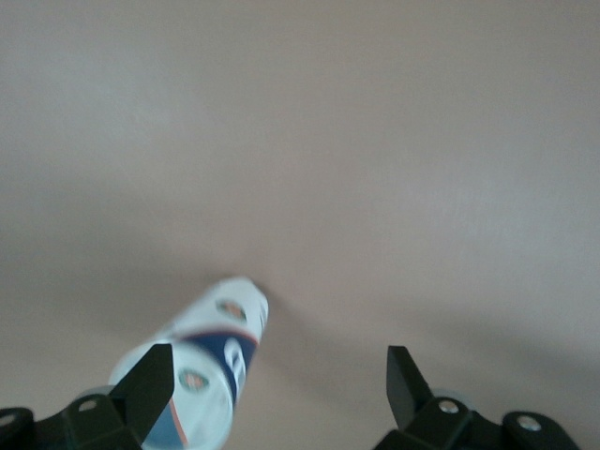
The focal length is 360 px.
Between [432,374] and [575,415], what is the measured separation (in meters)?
0.175

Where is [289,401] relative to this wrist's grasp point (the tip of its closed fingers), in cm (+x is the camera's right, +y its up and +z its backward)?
(-0.6, -14.2, -26.4)

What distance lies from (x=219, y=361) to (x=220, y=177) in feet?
0.763

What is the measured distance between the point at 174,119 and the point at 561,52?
0.437 metres

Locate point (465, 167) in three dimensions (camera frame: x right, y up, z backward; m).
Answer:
(0.184, 0.070, -0.409)

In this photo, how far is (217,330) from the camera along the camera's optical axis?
10.44 inches

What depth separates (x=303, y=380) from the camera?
427mm

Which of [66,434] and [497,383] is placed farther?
[497,383]

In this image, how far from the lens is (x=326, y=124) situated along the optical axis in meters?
0.407

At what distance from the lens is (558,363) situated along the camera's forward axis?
422 mm

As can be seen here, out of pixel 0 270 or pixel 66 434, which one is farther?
pixel 0 270

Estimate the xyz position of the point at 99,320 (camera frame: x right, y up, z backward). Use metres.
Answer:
(-0.239, -0.107, -0.425)

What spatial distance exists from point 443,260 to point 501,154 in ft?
0.445

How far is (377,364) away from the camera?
16.72 inches

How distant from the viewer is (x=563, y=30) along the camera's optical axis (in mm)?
398

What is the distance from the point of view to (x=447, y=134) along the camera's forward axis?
407 millimetres

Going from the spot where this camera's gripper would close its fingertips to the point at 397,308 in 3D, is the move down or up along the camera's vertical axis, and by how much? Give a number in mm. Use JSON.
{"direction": "down", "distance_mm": 30}

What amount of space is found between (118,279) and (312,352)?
242mm

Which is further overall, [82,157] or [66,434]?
[82,157]

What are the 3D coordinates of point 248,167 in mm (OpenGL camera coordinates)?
(-61, 70, -411)

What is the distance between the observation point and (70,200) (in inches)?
16.36

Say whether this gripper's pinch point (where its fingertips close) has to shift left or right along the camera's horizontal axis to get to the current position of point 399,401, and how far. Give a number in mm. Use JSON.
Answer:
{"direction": "right", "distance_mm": 45}

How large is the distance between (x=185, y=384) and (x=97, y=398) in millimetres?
112

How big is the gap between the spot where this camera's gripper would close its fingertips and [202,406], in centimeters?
7.9

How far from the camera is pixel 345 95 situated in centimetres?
40.5
